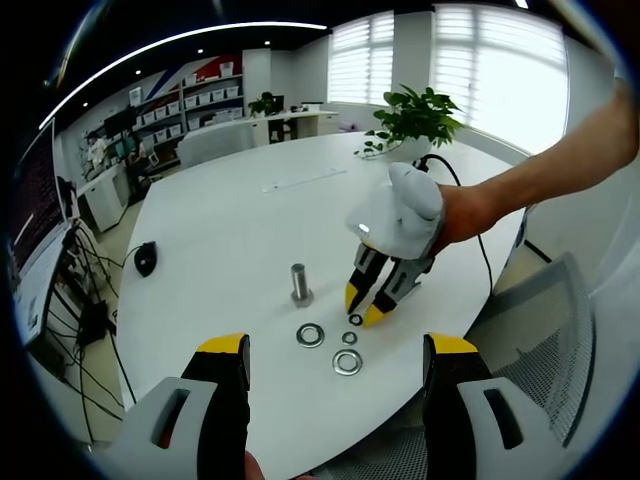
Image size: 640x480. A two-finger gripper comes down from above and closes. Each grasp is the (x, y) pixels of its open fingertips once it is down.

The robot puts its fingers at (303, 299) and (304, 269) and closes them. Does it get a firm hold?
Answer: Yes

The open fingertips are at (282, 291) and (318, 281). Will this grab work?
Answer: Yes

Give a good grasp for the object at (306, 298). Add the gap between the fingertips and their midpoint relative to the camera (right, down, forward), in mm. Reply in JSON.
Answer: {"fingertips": [[288, 285], [312, 284]], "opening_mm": 32, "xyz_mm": [-40, 54, 282]}

